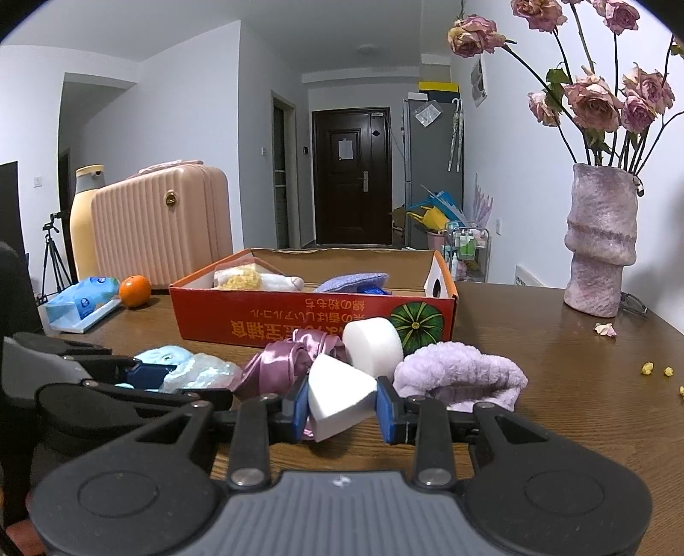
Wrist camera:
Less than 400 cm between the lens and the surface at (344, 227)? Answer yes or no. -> No
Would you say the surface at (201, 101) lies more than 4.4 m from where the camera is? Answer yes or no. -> No
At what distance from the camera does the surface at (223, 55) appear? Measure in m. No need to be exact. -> 2.11 m
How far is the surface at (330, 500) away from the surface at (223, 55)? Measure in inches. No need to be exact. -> 132 in
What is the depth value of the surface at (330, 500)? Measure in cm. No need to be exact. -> 5 cm
